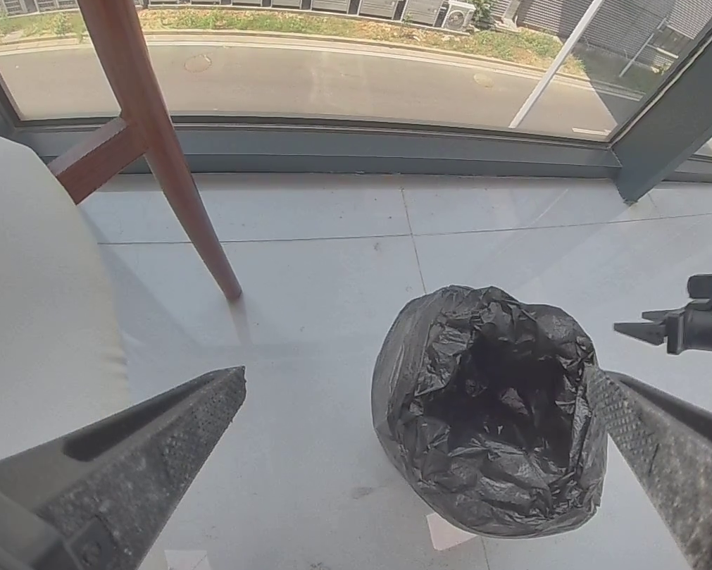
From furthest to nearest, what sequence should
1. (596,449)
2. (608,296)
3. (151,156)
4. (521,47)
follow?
(608,296) > (521,47) > (596,449) > (151,156)

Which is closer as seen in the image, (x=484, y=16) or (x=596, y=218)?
(x=484, y=16)

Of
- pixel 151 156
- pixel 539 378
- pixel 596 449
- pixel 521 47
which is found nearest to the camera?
pixel 151 156

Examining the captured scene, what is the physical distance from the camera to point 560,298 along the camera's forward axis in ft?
2.217

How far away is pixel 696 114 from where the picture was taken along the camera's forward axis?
0.547 metres

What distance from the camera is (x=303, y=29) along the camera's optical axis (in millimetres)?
484

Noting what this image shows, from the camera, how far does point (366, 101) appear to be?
648mm

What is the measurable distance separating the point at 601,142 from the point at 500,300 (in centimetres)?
80.1

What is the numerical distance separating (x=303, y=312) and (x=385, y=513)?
318 mm

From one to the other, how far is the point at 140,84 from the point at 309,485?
507 millimetres

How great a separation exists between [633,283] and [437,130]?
0.586 meters

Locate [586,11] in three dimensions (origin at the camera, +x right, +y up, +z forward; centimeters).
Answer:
(40.5, 46.8, 44.6)

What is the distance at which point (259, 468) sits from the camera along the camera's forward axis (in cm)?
49.5

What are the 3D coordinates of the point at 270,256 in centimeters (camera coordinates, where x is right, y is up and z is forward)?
(-14.1, 4.4, 60.6)

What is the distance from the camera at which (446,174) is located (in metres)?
0.736

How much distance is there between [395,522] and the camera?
1.624 feet

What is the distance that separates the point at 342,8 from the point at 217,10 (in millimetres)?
193

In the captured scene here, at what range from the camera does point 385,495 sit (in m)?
0.508

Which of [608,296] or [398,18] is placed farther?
[608,296]

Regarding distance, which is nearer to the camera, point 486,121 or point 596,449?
point 596,449

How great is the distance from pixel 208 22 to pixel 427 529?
2.680ft

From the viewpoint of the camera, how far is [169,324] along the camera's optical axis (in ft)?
1.768

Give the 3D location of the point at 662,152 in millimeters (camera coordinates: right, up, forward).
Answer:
(748, 288, 664)
